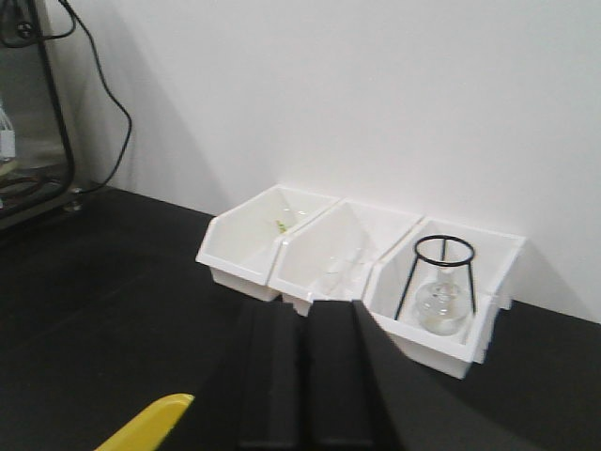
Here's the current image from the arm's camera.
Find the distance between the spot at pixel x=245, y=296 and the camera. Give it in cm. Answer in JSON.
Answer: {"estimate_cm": 79.3}
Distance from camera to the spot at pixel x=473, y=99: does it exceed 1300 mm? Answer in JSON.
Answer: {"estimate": false}
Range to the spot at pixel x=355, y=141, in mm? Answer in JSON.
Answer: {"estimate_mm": 808}
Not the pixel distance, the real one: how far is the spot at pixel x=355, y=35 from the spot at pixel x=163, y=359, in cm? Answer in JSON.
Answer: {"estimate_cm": 56.9}
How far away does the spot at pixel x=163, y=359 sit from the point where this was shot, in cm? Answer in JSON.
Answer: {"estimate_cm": 66.7}
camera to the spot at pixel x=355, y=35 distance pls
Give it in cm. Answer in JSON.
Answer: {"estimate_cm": 73.4}
